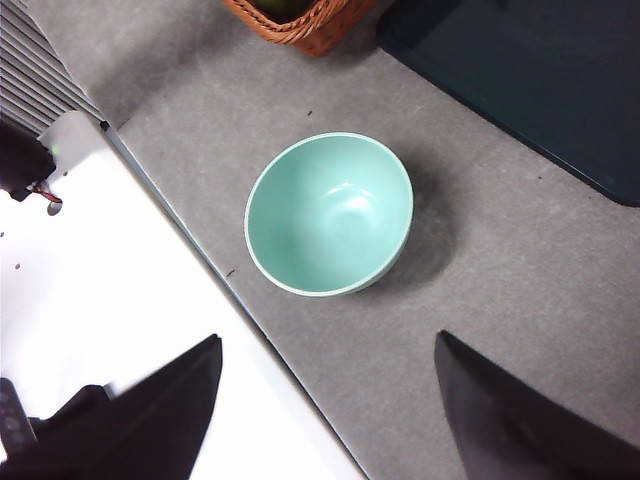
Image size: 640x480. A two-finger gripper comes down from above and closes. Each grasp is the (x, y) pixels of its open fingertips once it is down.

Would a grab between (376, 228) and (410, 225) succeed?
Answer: No

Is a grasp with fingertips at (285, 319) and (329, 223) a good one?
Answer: Yes

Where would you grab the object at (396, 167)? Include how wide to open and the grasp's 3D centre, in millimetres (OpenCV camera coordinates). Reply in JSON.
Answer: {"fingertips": [[340, 225], [369, 135]], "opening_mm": 75, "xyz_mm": [20, -44, 335]}

